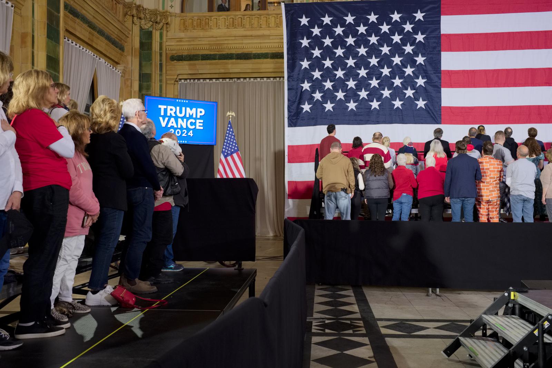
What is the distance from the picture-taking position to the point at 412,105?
10.1 m

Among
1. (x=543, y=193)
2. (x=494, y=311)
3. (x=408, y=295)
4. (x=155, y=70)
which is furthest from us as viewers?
(x=155, y=70)

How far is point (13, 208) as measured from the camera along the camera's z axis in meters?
2.47

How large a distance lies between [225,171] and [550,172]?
16.7 feet

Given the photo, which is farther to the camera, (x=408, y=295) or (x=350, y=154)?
(x=350, y=154)

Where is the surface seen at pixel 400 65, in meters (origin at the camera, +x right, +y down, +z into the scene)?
(2.49, -2.37, 10.18)

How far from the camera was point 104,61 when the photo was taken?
37.2ft

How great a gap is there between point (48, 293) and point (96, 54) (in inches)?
367

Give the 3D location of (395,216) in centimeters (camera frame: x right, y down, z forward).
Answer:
(192, 53, 820)

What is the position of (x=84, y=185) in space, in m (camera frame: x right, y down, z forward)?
(-1.24, 0.01, 3.29)

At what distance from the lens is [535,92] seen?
392 inches

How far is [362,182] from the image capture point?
8.07 metres

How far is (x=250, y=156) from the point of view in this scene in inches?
547

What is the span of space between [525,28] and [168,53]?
330 inches

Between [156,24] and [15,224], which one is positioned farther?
[156,24]

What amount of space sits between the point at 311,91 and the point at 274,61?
3.42 meters

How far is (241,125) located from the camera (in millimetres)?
13875

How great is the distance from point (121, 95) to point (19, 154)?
33.3ft

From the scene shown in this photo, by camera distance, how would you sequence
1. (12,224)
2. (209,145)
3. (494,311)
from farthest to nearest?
(209,145), (494,311), (12,224)

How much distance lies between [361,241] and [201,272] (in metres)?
2.04

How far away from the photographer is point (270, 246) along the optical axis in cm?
1116

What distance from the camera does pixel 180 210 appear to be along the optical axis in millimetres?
6438

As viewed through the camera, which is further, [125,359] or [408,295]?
[408,295]
